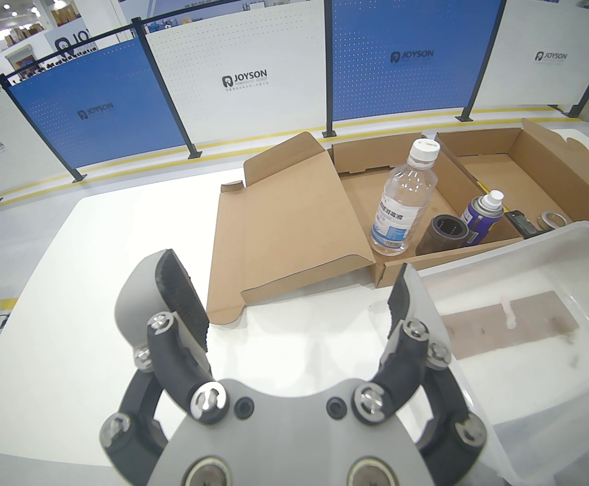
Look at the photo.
**the bottle at (410, 186) how wide
Answer in centimetres.**
6.0 cm

**Compute the real length of the bottle at (410, 186). Answer in centimetres.**
18.1 cm

**how far is the spray can at (485, 210) from the dark cylinder at (447, 232) in real life
Answer in centimetres.**
5.6 cm

